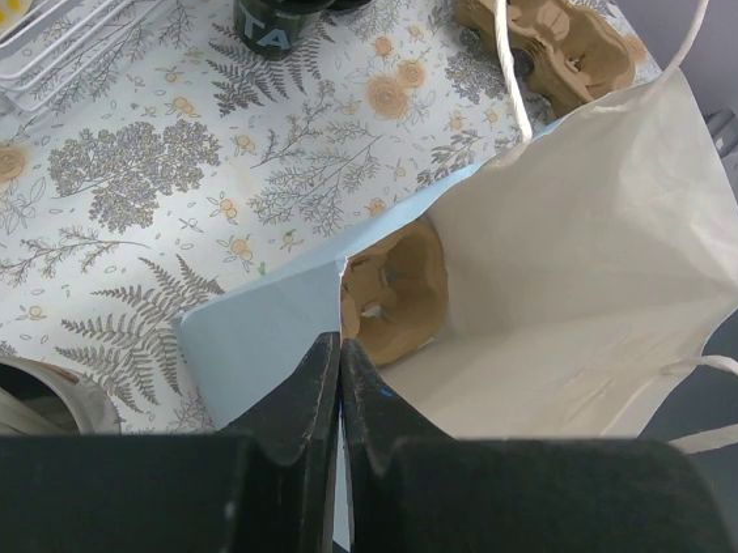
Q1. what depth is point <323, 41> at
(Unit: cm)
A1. about 49.2 cm

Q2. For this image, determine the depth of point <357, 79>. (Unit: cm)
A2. about 49.8 cm

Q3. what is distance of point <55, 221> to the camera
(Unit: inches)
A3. about 14.7 in

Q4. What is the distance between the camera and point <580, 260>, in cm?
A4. about 30.7 cm

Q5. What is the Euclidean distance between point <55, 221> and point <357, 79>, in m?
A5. about 0.297 m

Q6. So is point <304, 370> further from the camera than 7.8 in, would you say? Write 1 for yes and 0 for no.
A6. 0

